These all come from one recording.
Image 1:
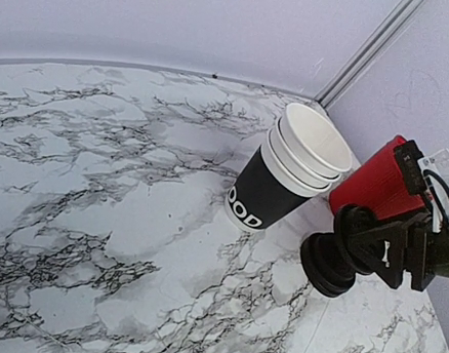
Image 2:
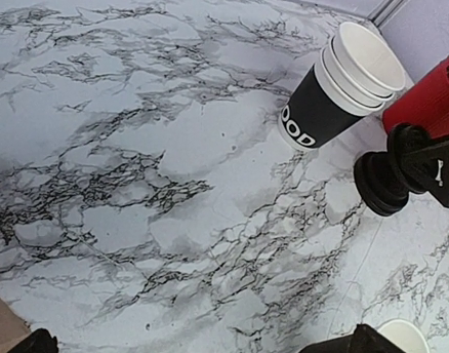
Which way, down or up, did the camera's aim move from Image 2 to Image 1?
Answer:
up
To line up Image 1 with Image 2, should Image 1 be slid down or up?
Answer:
up
